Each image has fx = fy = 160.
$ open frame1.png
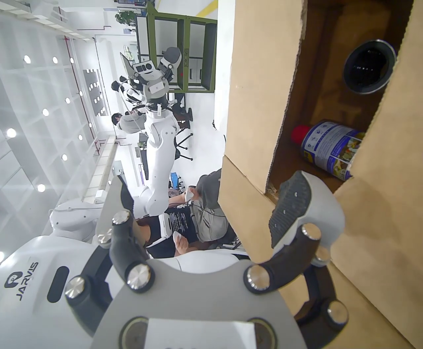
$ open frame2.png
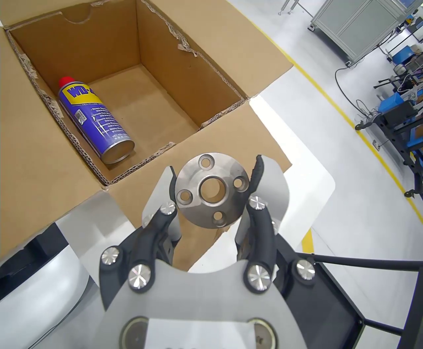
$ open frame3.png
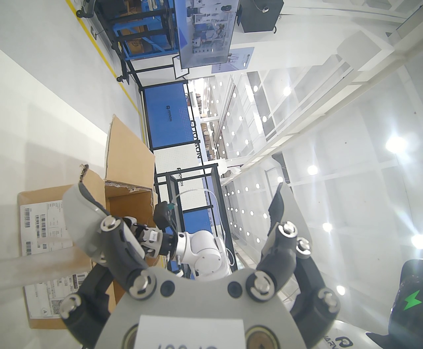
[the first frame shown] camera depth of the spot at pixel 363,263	0.093 m.
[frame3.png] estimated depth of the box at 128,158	0.355 m.
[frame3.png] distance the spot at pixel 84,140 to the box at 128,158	0.228 m.
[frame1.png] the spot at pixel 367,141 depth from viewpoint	0.084 m.
